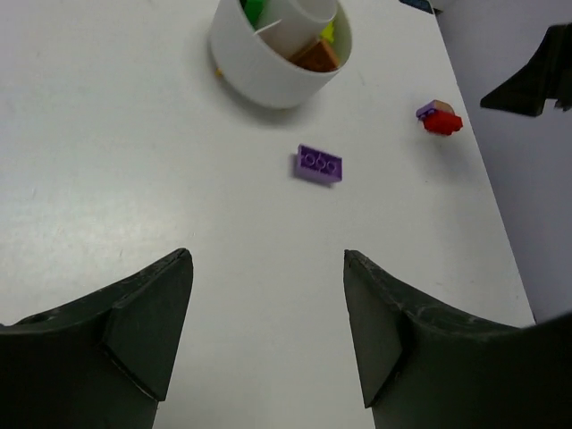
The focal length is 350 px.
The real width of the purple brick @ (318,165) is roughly 3.9 cm.
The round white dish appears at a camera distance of 35.9 cm.
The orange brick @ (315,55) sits 36.8 cm from the camera.
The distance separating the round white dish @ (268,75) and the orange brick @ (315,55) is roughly 5.5 cm.
